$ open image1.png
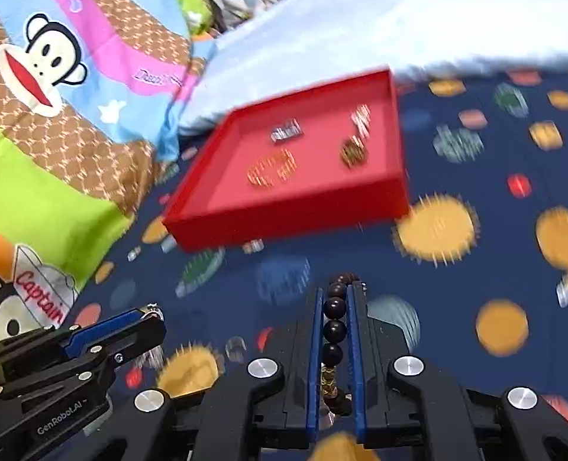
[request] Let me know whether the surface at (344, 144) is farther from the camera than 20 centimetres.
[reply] yes
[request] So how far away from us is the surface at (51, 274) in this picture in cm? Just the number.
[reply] 41.6
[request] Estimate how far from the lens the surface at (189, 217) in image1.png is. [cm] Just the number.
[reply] 34.7
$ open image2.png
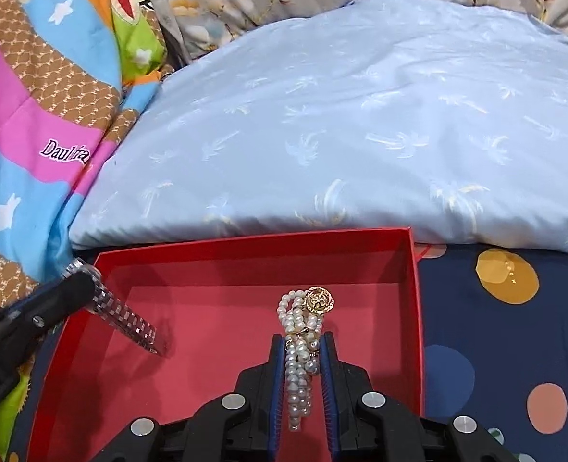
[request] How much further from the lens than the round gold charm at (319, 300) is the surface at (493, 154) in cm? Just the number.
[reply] 5.0
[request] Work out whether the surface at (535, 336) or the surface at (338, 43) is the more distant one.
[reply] surface at (338, 43)
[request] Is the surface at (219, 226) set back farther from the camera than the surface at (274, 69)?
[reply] no
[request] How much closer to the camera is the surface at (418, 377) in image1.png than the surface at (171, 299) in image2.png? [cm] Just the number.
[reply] 15.0
